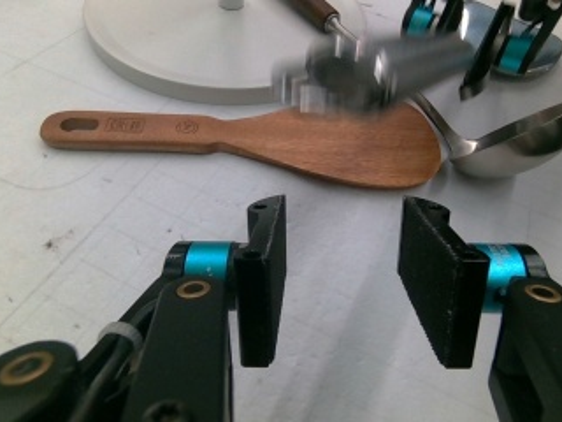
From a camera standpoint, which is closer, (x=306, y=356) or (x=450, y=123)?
(x=306, y=356)

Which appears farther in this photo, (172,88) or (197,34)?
(197,34)

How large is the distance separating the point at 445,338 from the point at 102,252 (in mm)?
155

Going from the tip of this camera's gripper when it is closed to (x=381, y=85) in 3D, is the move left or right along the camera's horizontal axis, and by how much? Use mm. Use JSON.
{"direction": "right", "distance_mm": 19}

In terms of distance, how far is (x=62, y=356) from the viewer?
0.056 metres

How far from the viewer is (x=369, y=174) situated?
8.11 inches

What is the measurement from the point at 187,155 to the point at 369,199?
0.105m

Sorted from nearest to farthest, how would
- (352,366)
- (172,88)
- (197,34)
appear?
(352,366), (172,88), (197,34)

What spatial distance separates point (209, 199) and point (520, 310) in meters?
0.161

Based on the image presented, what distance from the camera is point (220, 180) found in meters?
0.208

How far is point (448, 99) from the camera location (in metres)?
0.261

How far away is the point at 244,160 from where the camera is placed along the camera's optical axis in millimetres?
218

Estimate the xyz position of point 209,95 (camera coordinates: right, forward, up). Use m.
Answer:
(-0.043, 0.238, 0.071)

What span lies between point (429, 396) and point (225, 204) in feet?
0.419

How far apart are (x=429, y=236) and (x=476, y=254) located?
0.014 m

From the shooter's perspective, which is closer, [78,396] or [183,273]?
[78,396]

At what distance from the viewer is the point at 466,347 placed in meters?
0.077

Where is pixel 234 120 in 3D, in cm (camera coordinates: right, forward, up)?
(-2.7, 22.6, 5.3)

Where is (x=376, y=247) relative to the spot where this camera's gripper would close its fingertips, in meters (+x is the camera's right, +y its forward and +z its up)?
(0.030, 0.076, -0.011)

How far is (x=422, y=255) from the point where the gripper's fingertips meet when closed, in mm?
28

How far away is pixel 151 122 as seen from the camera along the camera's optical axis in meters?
0.219

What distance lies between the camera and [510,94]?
27.0 centimetres

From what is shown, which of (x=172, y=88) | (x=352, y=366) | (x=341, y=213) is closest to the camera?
(x=352, y=366)

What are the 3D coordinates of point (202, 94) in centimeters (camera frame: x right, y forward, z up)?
(-4.8, 23.8, 7.2)

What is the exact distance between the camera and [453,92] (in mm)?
266

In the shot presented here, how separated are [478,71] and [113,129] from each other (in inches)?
7.51

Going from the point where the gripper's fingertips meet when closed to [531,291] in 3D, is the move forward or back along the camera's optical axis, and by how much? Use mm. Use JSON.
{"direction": "back", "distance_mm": 46}
